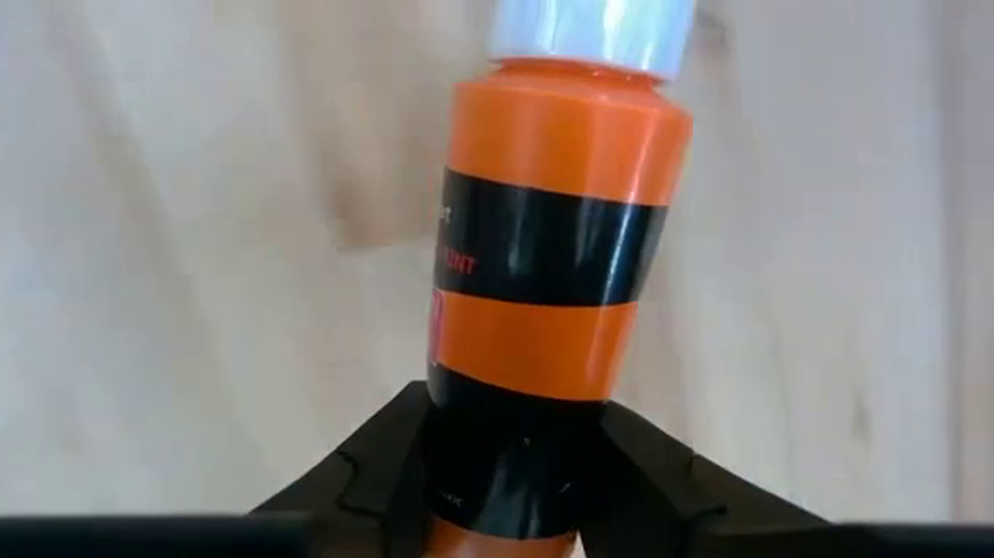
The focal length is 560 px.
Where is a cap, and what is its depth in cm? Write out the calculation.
Pixel: (623, 33)
Endpoints: (491, 40), (685, 40)
Size in pixels = 685 - 491 = 194 px
Actual size ≈ 2.4 cm
Distance from the camera = focal length * actual size / size in pixels = 560 * 2.4 / 194 = 6.9 cm
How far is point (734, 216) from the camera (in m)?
0.146
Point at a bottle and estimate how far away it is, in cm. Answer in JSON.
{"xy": [570, 137], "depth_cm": 6.7}
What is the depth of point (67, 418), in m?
0.156
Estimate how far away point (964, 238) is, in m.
0.149
